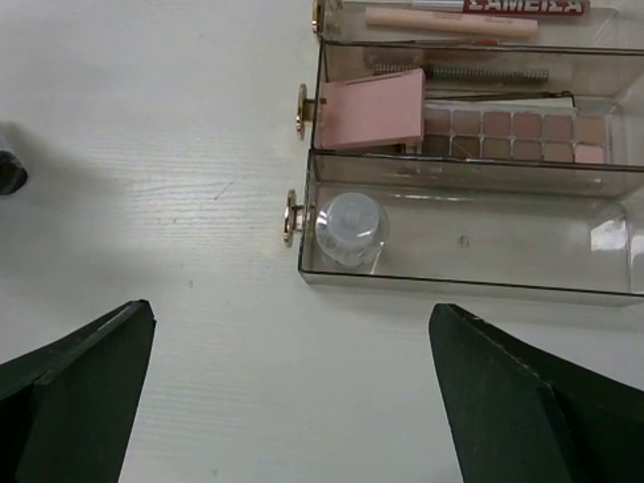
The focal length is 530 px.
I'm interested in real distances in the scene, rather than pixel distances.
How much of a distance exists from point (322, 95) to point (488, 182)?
13.2cm

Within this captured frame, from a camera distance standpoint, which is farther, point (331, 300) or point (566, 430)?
point (331, 300)

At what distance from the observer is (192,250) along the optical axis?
38.8 centimetres

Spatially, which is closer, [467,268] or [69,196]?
[467,268]

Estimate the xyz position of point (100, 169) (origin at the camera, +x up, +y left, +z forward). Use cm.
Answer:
(5.7, 17.6, 40.5)

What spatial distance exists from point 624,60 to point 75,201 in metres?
0.405

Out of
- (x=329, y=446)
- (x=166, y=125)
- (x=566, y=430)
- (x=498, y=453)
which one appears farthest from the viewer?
(x=166, y=125)

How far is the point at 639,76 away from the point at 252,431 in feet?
1.173

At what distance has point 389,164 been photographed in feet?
1.169

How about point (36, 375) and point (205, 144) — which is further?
point (205, 144)

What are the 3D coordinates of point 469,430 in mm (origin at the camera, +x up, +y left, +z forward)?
(-42, -32, 118)

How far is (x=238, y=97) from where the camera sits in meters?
0.414

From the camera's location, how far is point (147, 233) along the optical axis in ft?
1.287

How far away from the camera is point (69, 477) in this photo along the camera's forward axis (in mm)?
94

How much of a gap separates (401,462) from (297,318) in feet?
0.386

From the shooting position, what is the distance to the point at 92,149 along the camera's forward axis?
409mm

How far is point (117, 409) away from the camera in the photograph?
121 mm

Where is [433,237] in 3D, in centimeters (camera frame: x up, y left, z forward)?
(0.3, -7.9, 38.2)

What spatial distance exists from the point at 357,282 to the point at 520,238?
0.120 meters

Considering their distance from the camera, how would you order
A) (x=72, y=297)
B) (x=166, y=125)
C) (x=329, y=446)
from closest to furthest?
(x=329, y=446) → (x=72, y=297) → (x=166, y=125)

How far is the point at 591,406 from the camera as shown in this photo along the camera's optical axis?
7.5cm

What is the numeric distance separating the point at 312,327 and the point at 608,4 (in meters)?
0.330

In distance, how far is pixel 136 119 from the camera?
0.414m
